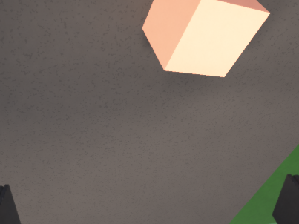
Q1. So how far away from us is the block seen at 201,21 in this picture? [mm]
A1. approximately 127 millimetres

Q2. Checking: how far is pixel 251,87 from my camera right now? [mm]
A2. approximately 240 millimetres

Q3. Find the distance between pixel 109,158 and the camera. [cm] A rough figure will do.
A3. approximately 26 centimetres

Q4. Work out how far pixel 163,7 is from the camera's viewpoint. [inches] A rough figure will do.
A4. approximately 6 inches

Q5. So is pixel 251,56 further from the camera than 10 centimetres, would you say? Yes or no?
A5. yes

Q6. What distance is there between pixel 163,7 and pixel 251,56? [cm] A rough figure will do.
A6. approximately 9 centimetres

